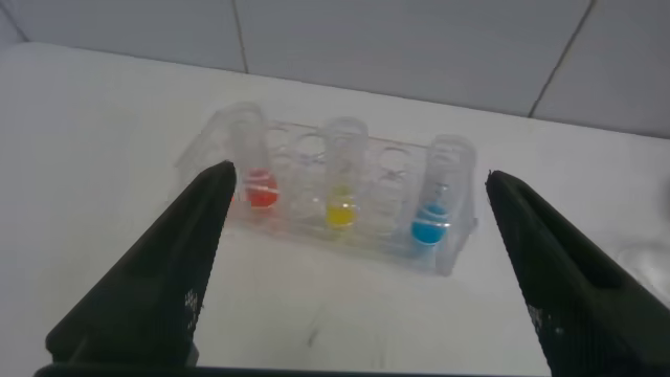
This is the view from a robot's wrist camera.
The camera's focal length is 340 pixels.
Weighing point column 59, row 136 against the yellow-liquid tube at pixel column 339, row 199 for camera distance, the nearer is the yellow-liquid tube at pixel column 339, row 199.
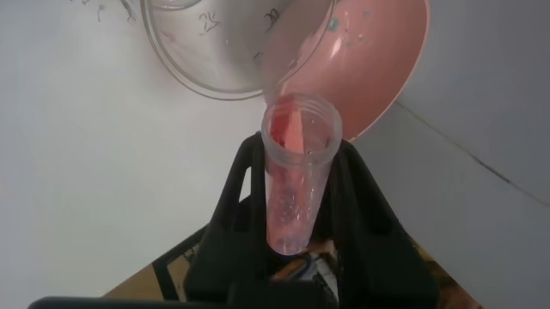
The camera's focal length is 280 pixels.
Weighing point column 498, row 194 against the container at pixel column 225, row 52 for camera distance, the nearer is the container at pixel column 225, row 52.
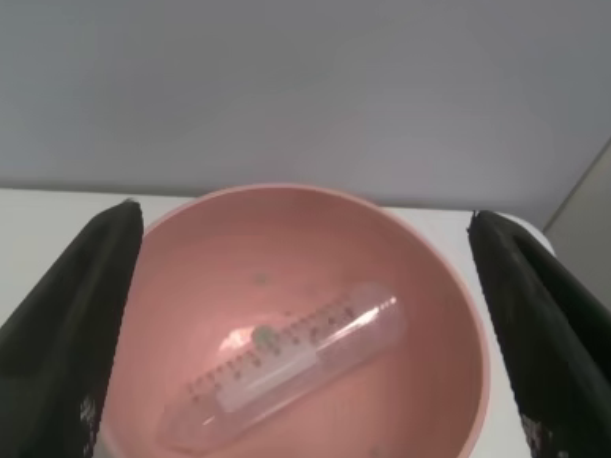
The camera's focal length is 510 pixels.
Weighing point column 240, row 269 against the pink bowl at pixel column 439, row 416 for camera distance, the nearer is the pink bowl at pixel column 439, row 416.
